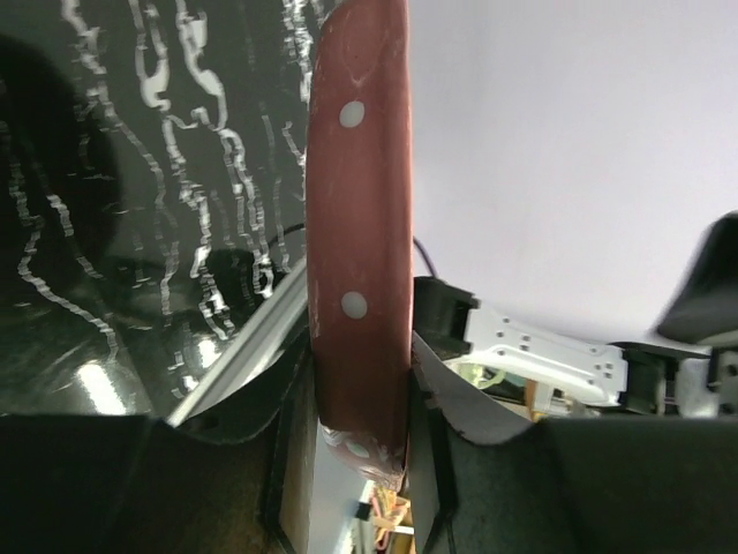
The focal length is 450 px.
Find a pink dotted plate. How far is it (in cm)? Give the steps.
Location: (360, 231)
Edge pixels: (307, 243), (412, 243)
Span in pixels = 412 - 307 = 105 px
Actual span ≈ 2.5 cm
Depth = focal length × actual span / span in pixels = 450 × 2.5 / 105 = 10.7 cm
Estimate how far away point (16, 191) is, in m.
0.175
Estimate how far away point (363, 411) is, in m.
0.112
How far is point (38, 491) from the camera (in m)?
0.030
